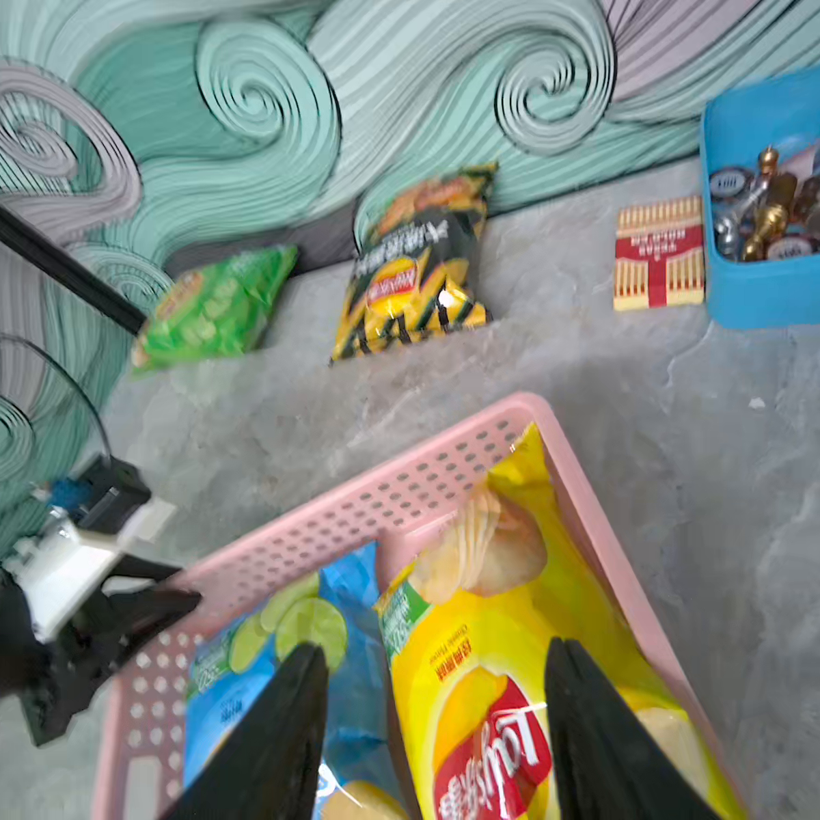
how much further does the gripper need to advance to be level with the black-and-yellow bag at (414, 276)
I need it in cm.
Estimated 37.7 cm.
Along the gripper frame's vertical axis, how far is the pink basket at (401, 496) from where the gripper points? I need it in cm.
Go 12.0 cm down.
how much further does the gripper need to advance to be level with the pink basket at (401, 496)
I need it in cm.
Estimated 21.3 cm.
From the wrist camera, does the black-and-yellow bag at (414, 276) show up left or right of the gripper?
Easy: left.
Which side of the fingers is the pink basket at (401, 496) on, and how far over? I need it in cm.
My estimate is 2.2 cm left.
